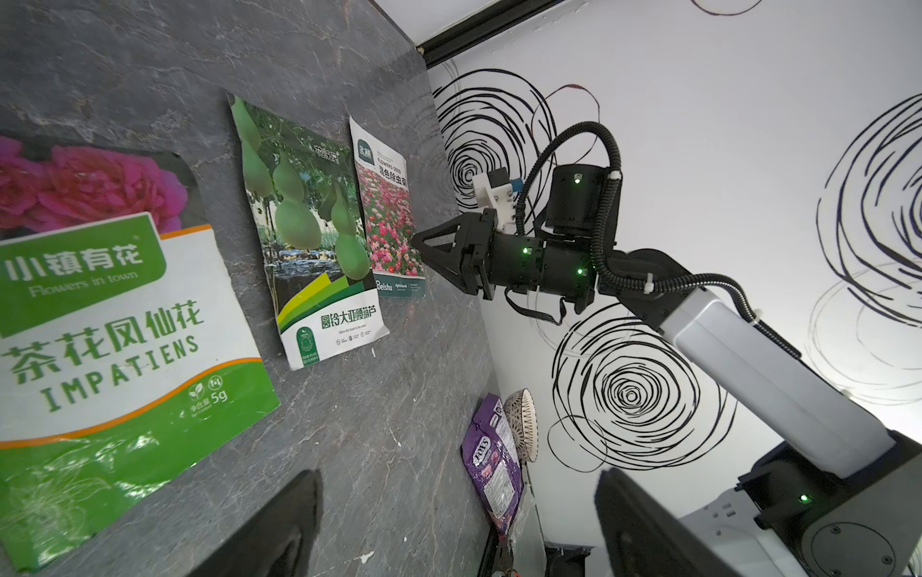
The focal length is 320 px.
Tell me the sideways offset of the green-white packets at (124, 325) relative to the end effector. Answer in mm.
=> left 148 mm
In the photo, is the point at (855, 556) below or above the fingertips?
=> below
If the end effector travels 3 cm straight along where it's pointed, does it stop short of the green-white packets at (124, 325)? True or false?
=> true
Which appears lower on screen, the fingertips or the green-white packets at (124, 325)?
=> the fingertips
